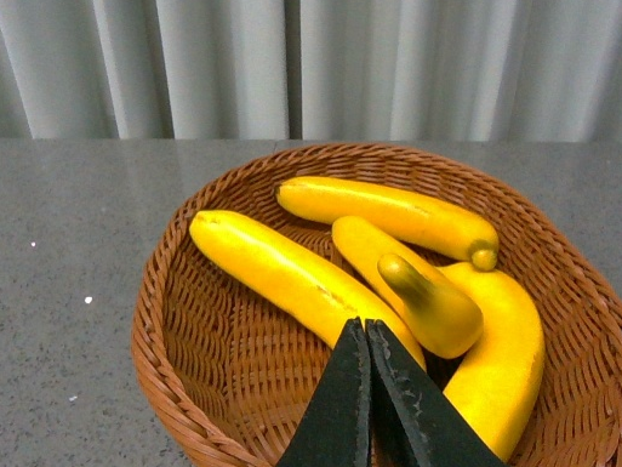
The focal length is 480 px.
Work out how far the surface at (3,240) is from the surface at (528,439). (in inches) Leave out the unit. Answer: 17.1
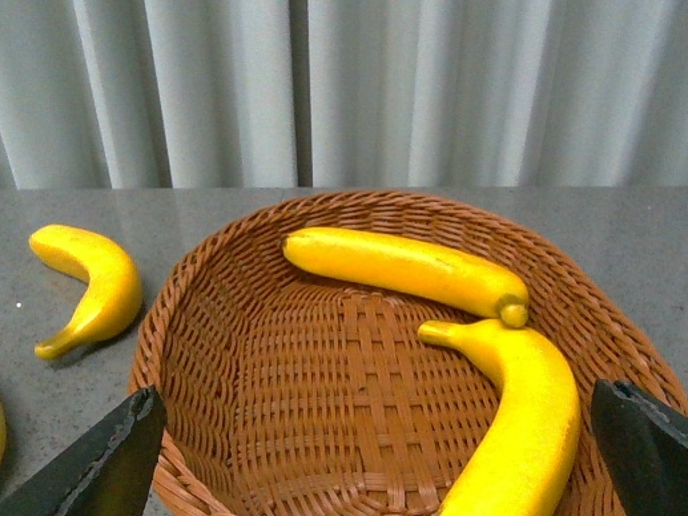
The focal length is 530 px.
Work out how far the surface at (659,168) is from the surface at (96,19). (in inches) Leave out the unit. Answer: 26.6
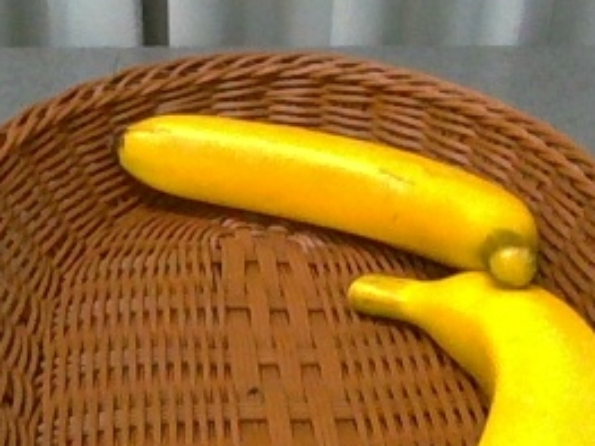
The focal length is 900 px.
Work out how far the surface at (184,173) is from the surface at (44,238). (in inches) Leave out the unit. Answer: 2.7
